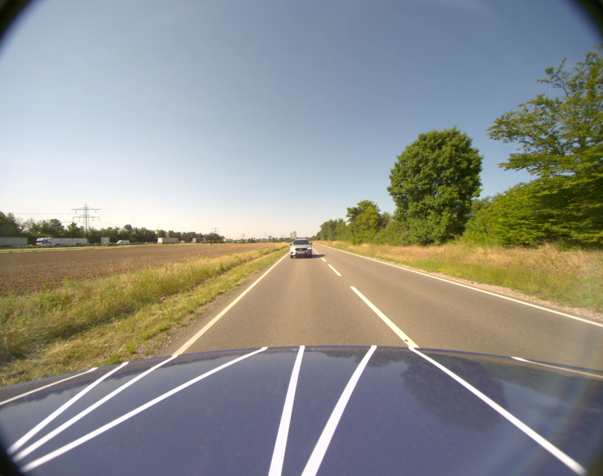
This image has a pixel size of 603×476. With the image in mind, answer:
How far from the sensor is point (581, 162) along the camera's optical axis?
266 inches

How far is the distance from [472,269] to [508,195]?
20.9ft

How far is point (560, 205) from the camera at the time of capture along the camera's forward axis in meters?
7.94

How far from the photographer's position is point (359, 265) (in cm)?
1278

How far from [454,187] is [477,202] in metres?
1.60

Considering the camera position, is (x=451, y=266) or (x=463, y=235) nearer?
(x=451, y=266)

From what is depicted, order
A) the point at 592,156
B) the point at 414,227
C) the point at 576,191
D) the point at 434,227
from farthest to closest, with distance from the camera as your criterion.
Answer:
the point at 414,227
the point at 434,227
the point at 576,191
the point at 592,156

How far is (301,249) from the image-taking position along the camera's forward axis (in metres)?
17.3

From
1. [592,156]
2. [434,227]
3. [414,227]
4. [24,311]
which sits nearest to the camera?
[24,311]

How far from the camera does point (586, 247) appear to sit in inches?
294

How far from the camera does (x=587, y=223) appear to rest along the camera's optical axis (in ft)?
23.6

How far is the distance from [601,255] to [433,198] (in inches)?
334

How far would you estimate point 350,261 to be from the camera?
15.1 m

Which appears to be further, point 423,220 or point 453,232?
point 423,220

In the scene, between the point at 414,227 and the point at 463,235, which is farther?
the point at 414,227

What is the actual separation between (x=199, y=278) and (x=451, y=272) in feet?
34.4

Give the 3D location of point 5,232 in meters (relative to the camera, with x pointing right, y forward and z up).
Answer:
(-111.45, 79.26, 3.06)

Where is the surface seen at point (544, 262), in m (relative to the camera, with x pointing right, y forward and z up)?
(9.13, 7.99, -0.83)

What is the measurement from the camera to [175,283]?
7293mm

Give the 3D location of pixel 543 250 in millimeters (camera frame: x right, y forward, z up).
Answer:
(9936, 8729, -430)

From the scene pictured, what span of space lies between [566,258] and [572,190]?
2581 mm

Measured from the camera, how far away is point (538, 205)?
8.73 metres

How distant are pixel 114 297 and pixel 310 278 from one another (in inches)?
252
